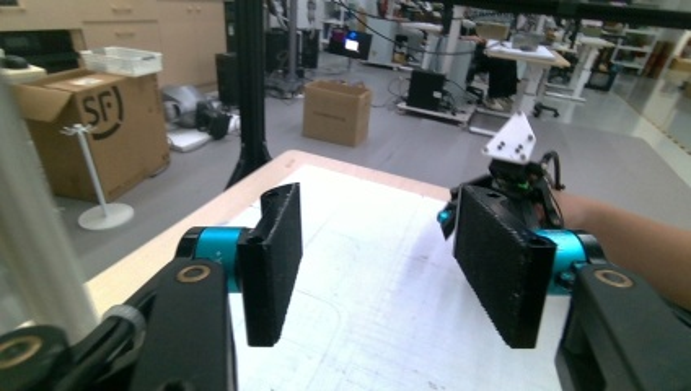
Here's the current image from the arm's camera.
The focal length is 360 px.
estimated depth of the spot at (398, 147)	100in.
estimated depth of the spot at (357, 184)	28in.
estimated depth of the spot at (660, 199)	87in.
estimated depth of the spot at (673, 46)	182in.
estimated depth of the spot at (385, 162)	91in.
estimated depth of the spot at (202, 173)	78in.
